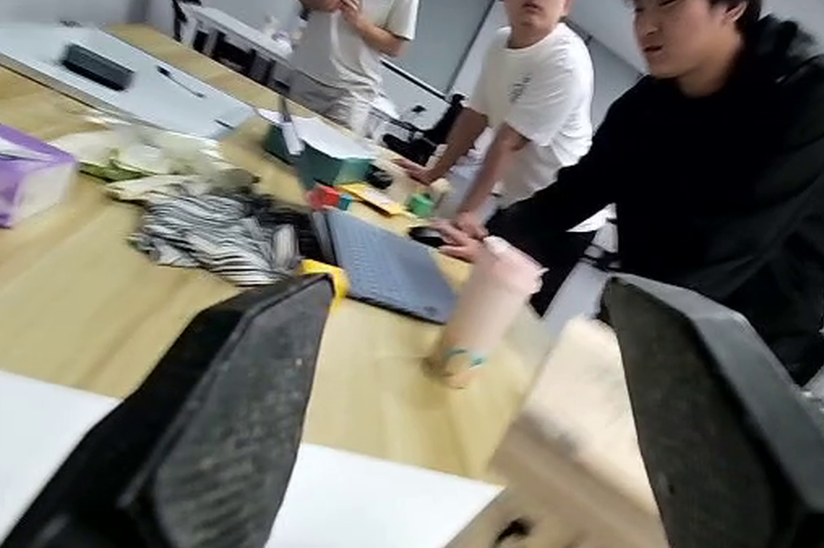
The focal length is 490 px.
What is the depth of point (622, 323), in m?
0.092
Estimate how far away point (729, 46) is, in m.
0.837
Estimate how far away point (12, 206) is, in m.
0.474
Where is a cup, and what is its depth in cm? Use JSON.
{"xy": [502, 282], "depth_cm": 57.7}
